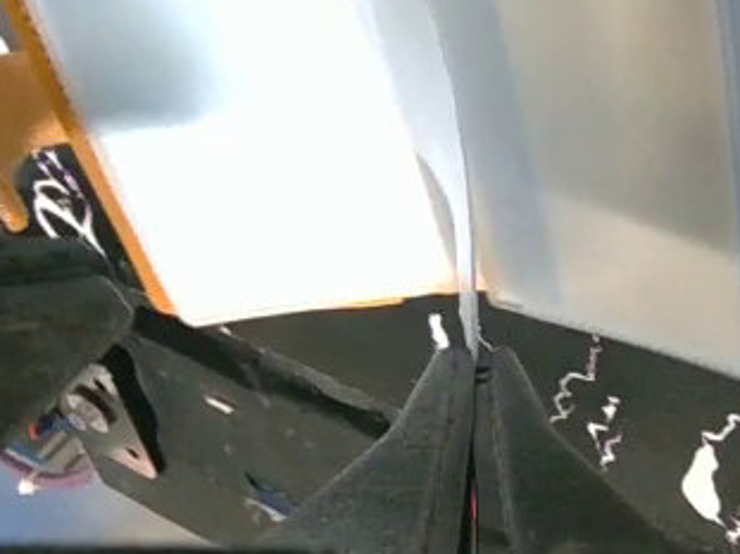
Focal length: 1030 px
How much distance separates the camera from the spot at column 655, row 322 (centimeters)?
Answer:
17.0 centimeters
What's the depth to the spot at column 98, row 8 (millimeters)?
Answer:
180 millimeters
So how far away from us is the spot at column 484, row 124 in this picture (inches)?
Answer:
6.6 inches
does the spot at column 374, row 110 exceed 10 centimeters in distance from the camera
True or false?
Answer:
true
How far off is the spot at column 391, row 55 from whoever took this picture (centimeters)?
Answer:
17.2 centimeters
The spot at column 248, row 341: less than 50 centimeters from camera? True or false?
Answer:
true
